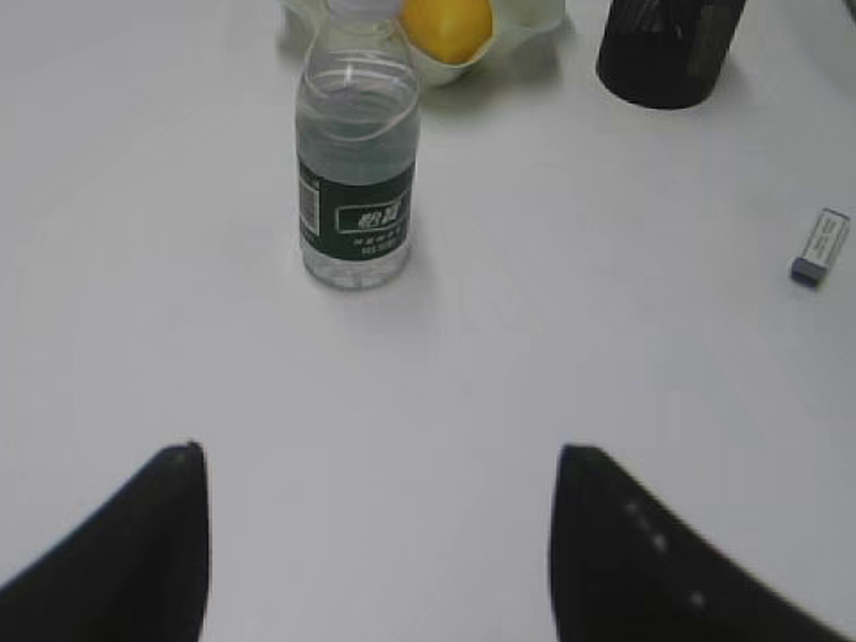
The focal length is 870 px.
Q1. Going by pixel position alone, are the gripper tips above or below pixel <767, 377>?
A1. Below.

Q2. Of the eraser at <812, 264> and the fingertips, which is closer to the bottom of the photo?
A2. The fingertips.

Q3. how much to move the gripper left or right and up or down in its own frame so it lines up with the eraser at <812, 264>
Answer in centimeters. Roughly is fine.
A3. 23cm right, then 9cm down.

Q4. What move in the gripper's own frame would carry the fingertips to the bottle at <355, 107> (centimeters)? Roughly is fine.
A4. 1cm left, then 1cm up, then 28cm forward.

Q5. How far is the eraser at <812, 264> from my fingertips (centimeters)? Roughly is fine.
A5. Approx. 42cm.

